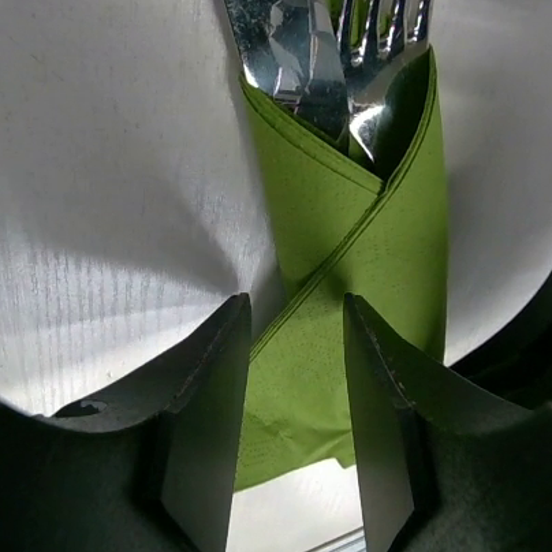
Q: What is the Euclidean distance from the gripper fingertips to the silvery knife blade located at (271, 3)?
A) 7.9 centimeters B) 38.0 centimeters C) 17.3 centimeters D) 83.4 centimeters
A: A
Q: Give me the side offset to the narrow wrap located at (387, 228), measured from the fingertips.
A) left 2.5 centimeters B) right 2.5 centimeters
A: B
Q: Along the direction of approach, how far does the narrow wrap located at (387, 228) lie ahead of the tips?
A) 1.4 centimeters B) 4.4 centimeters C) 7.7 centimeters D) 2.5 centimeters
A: A
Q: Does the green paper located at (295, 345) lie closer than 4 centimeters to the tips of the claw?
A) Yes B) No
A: A
